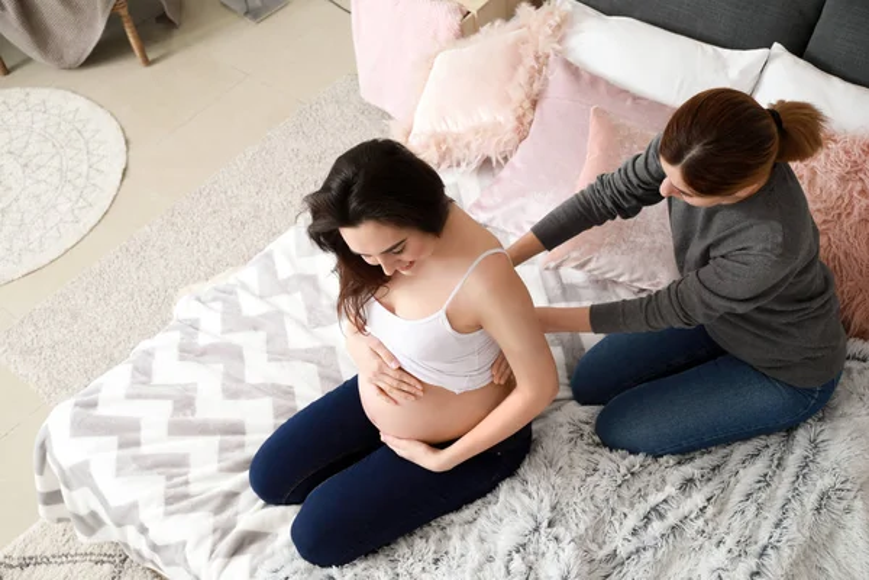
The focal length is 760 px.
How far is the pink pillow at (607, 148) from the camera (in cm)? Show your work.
Opposite edges: (647, 132), (601, 279)
Physical span ~ 33.6 cm
Span in the image = sqrt((647 - 601)**2 + (279 - 132)**2) = 154 px
Distance = focal length * physical span / span in the image = 760 * 33.6 / 154 = 165.8 cm
